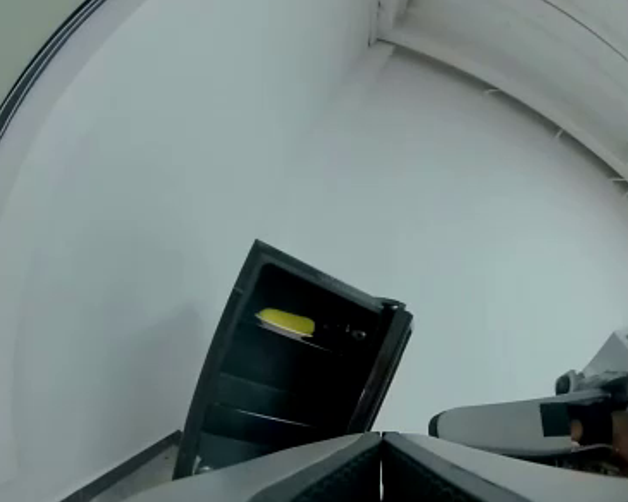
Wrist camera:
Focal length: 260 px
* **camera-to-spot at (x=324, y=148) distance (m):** 1.48
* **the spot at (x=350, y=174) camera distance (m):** 1.42
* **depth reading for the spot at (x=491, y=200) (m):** 1.28
